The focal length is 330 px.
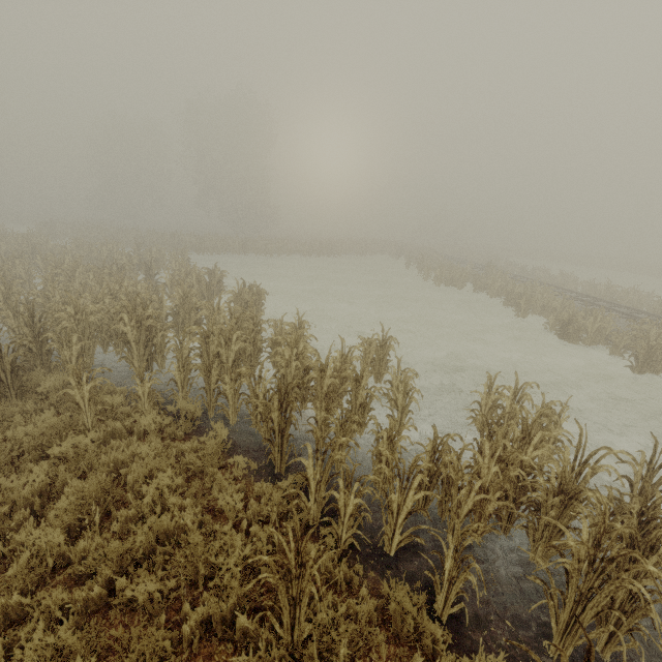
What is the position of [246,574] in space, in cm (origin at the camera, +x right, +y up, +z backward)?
(-107, -309, -420)

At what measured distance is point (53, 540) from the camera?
3.87 meters

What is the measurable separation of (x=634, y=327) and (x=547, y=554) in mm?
12501

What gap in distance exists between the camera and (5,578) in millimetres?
3629

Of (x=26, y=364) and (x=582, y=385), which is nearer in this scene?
(x=26, y=364)

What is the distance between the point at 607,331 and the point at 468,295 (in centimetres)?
1076

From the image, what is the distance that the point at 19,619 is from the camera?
3598 millimetres

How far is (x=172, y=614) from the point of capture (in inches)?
147

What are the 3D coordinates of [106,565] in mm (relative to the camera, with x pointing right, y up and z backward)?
(-2709, -2822, -3986)

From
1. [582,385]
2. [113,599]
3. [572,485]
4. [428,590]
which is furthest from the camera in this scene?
[582,385]

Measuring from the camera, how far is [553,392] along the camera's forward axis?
10.2 meters

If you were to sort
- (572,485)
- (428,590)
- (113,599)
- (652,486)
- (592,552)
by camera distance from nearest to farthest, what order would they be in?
1. (592,552)
2. (113,599)
3. (428,590)
4. (572,485)
5. (652,486)

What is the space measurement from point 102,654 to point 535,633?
4.73m

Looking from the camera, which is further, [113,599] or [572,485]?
[572,485]

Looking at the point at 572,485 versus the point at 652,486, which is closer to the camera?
the point at 572,485

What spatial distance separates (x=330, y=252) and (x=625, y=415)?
102ft

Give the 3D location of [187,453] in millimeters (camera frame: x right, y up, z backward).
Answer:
(-2539, -2173, -5867)

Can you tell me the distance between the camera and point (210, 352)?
799 centimetres

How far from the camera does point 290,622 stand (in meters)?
3.34

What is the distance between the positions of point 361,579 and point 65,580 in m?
3.60
